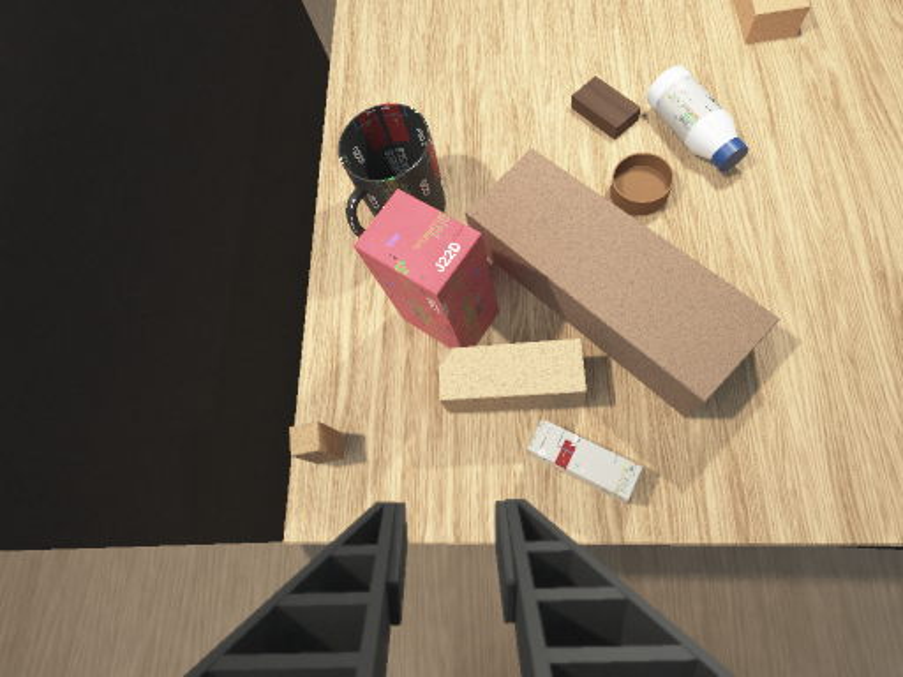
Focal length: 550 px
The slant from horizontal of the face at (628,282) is 0°.
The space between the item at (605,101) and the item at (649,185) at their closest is 0.04 m.
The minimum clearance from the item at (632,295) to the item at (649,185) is 0.03 m.
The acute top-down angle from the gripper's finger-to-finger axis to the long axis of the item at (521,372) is 0°.
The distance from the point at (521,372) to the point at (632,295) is 0.11 m.
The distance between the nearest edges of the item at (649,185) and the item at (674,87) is 0.03 m.
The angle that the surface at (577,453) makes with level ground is 0°.
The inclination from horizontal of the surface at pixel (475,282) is 90°.
